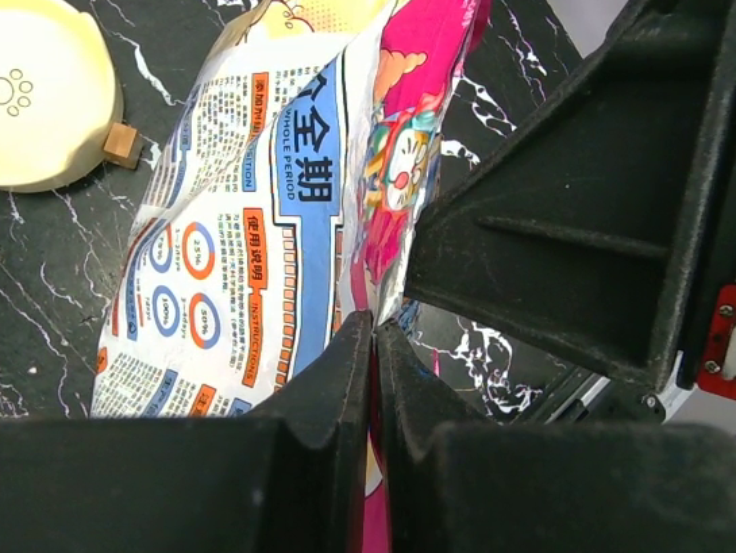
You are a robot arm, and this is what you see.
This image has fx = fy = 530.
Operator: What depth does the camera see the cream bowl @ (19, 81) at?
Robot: approximately 34.6 centimetres
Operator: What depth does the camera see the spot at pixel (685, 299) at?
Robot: approximately 8.9 centimetres
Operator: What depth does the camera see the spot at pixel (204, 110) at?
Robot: approximately 25.8 centimetres
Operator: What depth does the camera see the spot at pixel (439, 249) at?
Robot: approximately 13.6 centimetres
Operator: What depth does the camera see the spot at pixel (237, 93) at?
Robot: approximately 23.9 centimetres
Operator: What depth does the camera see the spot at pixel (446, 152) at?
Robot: approximately 46.4 centimetres
